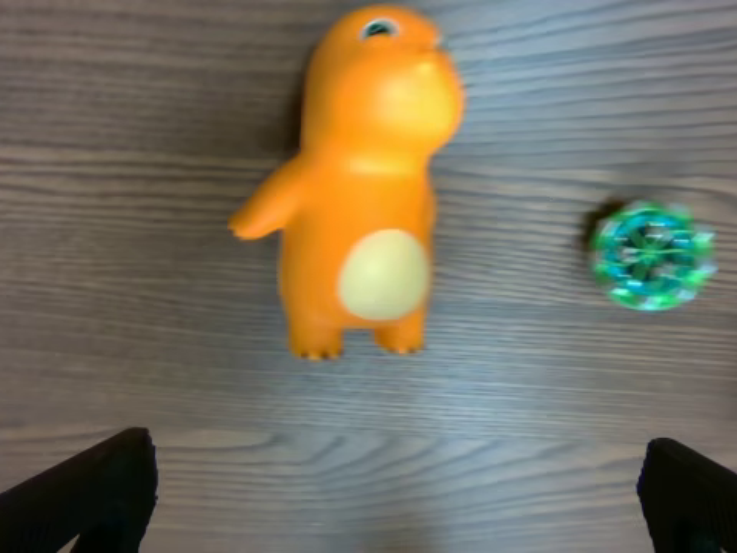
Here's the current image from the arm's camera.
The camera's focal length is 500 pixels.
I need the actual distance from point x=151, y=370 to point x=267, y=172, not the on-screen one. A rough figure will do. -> 14 cm.
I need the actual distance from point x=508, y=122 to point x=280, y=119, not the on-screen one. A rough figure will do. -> 11 cm.
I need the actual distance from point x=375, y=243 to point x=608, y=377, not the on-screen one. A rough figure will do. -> 18 cm.
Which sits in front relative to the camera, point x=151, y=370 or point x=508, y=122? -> Point x=508, y=122.
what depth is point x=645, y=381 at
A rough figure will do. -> 28 cm.
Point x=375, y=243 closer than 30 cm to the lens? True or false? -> True.
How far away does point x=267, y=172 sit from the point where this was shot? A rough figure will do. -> 25 cm.
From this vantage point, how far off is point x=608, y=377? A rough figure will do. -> 28 cm.
